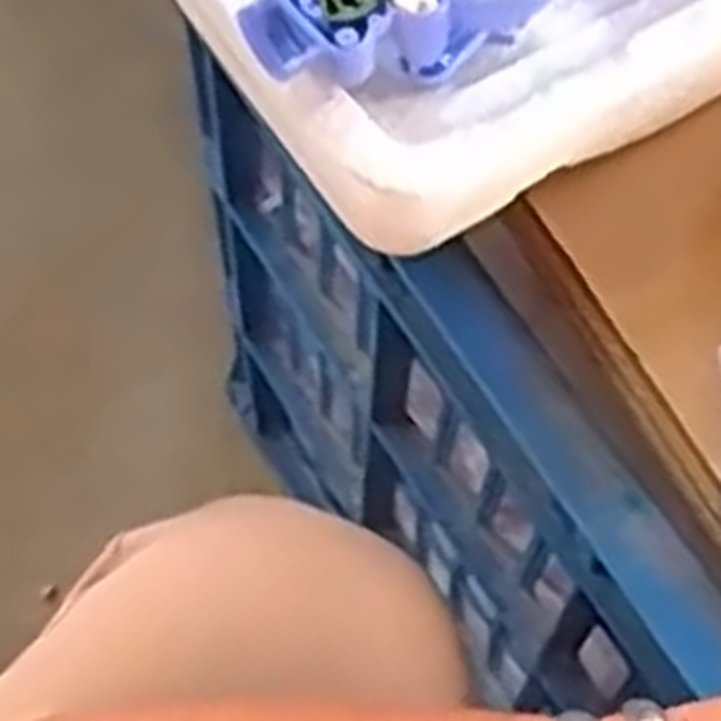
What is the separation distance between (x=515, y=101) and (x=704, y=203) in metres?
0.070

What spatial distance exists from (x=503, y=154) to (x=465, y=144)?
0.011 m

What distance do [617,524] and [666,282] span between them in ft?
0.220

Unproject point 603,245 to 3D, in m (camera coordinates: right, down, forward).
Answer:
(0.066, -0.031, 0.387)

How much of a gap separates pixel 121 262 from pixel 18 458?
0.438ft

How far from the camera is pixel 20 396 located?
84.8 cm

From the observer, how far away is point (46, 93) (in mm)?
940

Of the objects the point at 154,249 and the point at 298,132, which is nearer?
the point at 298,132

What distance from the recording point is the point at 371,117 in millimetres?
370

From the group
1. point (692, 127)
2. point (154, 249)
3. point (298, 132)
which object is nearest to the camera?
point (298, 132)

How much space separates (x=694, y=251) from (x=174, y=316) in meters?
0.502

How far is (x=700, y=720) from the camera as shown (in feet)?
0.956

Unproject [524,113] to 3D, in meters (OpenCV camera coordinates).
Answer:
(0.042, -0.062, 0.362)

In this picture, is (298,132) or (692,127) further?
(692,127)

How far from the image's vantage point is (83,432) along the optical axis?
837 millimetres

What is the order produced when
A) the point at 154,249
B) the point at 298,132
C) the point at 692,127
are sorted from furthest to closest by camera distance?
the point at 154,249
the point at 692,127
the point at 298,132

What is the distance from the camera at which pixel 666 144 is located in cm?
40.4

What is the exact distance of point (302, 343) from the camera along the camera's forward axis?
71.0 cm

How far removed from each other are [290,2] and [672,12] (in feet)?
0.333

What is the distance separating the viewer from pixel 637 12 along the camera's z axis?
385mm

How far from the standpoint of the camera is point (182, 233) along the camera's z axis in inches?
34.07

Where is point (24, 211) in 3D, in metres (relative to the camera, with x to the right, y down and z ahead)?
(-0.213, -0.094, 0.896)
